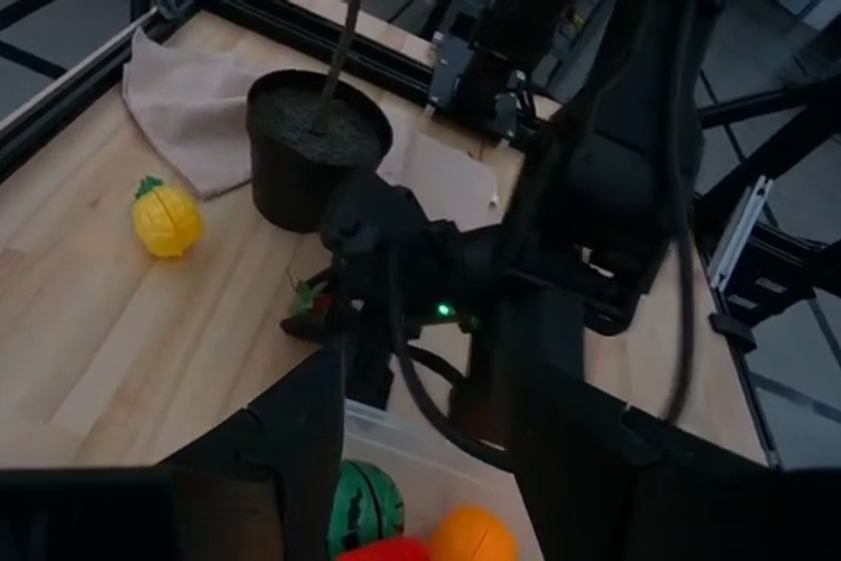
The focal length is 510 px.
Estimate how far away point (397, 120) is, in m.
0.58
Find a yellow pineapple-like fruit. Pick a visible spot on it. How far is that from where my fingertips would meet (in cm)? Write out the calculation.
Where the fingertips would meet: pixel (421, 373), depth ≈ 11.0 cm
Yellow pineapple-like fruit: pixel (165, 220), depth ≈ 36.6 cm
Forward = object depth − fingertip depth = 36.6 − 11.0 = 25.6 cm
Right of the fingertips ≈ -16.2 cm
Down from the fingertips ≈ -6.6 cm
Total distance = √(forward² + right² + down²) = √(25.6² + (-16.2)² + (-6.6)²) = 31.0 cm
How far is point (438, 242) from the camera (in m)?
0.30
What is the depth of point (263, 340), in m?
0.38
